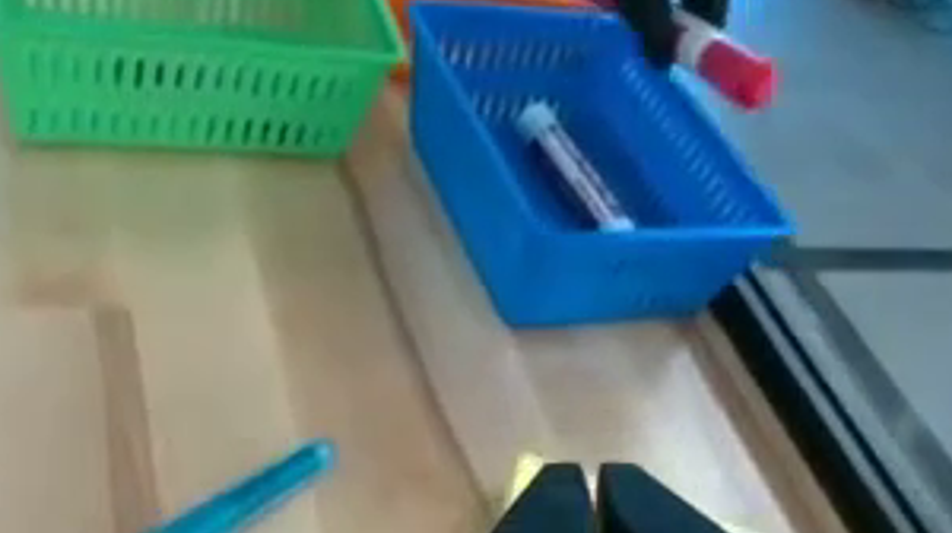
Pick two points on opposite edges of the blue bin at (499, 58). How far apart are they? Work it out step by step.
Real size: about 16.6 cm
Opposite edges: (432, 2), (680, 311)
Size in the image = sqrt((680 - 432)^2 + (311 - 2)^2) = 396 px
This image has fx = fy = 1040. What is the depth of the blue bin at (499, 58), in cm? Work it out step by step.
Distance from the camera = focal length * real size / size in the image = 1040 * 16.6 / 396 = 43.6 cm
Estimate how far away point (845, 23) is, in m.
2.99
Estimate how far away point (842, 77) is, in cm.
273.4
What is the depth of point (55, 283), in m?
0.34
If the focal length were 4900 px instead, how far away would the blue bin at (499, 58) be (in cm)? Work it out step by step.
Distance from the camera = focal length * real size / size in the image = 4900 * 16.6 / 396 = 205.4 cm
